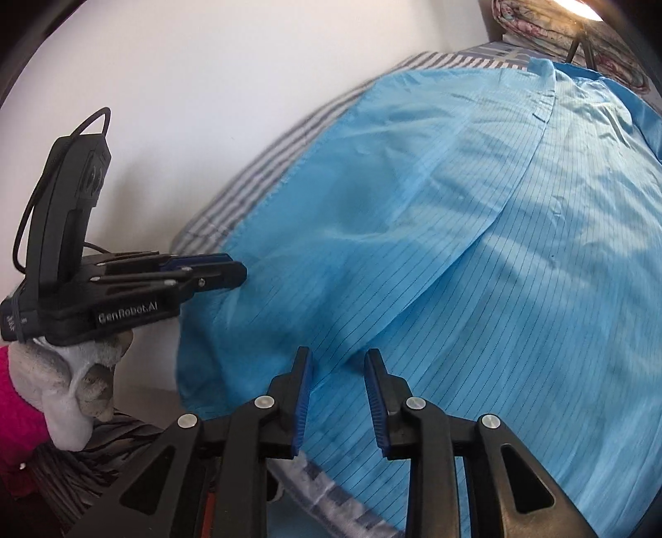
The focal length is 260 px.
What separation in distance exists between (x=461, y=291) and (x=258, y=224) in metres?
0.153

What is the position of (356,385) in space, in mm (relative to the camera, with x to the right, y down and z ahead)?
(12, 48, 114)

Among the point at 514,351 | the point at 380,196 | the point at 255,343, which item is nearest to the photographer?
the point at 514,351

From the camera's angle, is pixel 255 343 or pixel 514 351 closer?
pixel 514 351

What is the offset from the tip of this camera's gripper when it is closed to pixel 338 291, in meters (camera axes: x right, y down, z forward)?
(0.003, -0.033, 0.002)

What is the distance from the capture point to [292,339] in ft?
0.433

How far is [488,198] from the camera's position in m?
0.133

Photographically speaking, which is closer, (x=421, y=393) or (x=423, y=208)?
(x=421, y=393)

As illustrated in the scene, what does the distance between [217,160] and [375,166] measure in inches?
9.62

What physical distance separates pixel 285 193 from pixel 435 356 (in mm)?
166

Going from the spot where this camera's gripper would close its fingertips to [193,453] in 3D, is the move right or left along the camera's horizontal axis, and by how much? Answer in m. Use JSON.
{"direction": "left", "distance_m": 0.039}

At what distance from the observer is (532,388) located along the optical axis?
0.080 metres

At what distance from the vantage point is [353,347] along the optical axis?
0.117 m

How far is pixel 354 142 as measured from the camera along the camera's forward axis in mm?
204

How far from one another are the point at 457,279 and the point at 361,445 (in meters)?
0.092

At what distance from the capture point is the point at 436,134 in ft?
0.583

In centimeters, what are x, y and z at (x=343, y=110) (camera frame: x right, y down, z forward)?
(1.6, -22.9, 27.7)

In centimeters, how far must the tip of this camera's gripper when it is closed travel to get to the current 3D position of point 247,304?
6.2

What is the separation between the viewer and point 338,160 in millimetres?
197

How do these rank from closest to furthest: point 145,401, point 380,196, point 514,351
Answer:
point 514,351
point 380,196
point 145,401

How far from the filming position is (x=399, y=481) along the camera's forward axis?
3.27 inches

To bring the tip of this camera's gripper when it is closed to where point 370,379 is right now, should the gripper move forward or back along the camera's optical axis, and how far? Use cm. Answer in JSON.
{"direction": "back", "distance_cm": 3.4}

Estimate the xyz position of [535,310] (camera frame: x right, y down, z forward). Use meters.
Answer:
(0.099, 0.012, 0.095)

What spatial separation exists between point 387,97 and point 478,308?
27.5 cm

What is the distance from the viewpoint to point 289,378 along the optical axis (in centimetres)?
9.1

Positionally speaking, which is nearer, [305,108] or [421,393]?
[421,393]

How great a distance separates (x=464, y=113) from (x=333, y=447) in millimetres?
292
